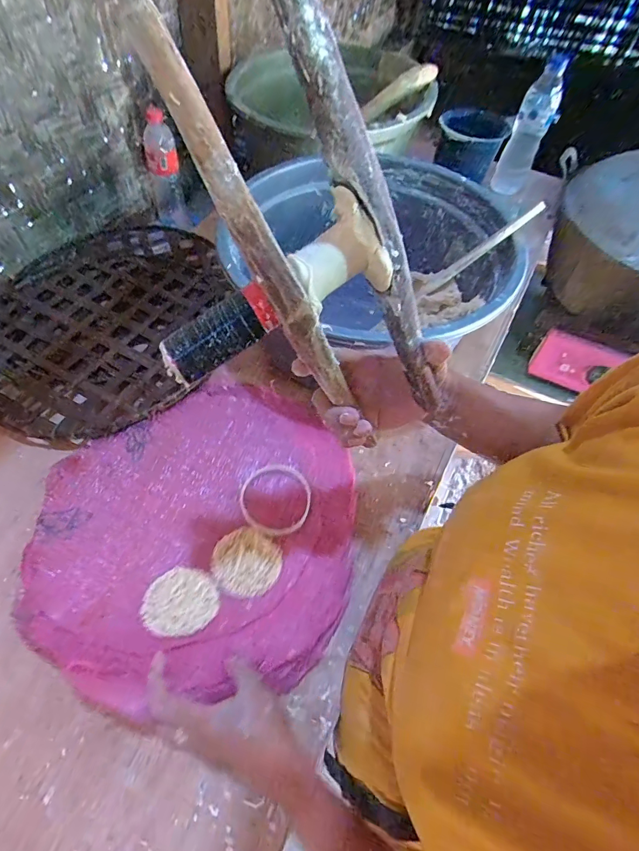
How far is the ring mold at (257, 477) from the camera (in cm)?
53.0
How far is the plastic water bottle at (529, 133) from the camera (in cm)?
83.2
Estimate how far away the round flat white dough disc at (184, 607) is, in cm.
45.3
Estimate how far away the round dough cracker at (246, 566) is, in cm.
48.4
